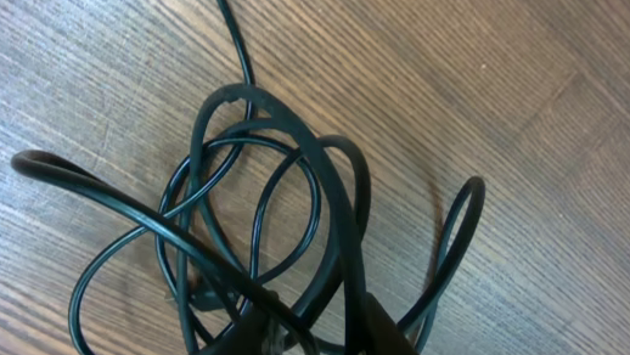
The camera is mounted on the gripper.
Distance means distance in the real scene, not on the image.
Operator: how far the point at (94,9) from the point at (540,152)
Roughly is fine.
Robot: about 20 centimeters
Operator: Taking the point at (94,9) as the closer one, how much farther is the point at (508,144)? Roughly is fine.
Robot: about 4 centimeters
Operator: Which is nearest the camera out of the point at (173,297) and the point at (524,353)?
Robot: the point at (173,297)
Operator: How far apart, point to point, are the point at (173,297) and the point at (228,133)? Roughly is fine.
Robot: about 8 centimeters
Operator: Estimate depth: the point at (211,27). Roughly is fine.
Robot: about 15 centimeters
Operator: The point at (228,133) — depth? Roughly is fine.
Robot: about 16 centimeters
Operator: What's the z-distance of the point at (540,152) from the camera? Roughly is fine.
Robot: about 18 centimeters
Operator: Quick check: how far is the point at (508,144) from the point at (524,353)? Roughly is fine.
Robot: about 12 centimeters
